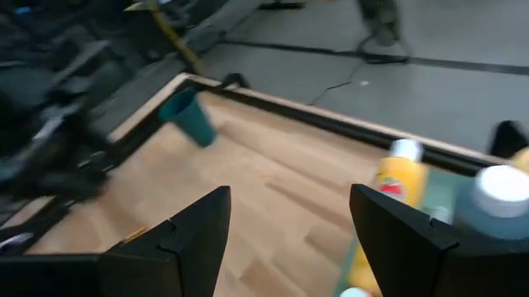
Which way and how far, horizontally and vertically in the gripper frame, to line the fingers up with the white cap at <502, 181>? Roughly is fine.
The gripper should go 5 inches to the right and 1 inch down.
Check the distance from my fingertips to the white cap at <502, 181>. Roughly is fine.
The gap is 6 inches.
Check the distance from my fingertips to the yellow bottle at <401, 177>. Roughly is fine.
The gap is 8 inches.
